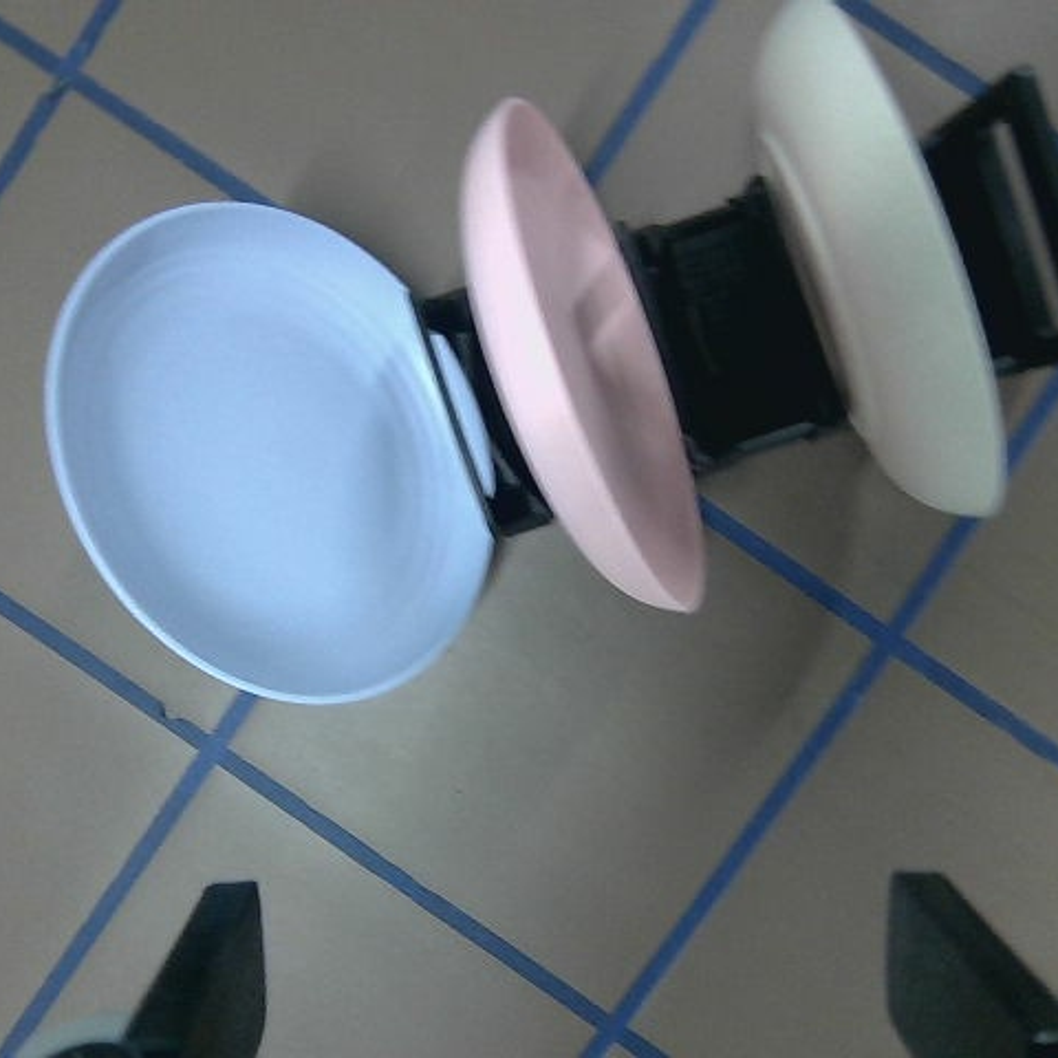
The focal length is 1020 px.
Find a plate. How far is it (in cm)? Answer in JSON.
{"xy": [270, 497], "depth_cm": 45.5}
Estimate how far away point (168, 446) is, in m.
0.431
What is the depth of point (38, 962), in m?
0.523
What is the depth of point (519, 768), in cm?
51.2
